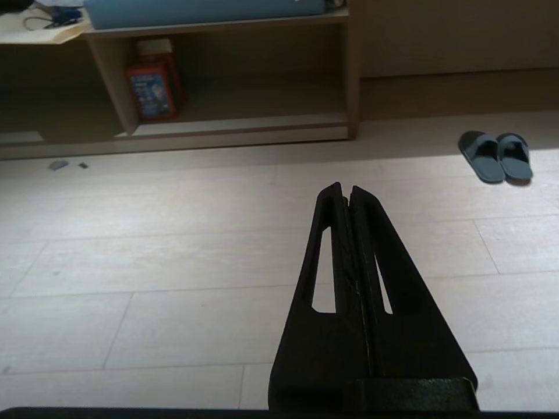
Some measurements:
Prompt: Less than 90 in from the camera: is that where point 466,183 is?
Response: Yep

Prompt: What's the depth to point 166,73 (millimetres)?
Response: About 1397 mm from the camera.

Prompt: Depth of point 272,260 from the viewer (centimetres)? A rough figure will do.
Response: Around 98 cm.

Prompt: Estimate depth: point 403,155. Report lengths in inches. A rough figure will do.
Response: Approximately 49 in.

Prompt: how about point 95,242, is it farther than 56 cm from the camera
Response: Yep

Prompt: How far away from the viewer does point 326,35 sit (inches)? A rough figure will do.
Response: Point 326,35 sits about 62 in away.

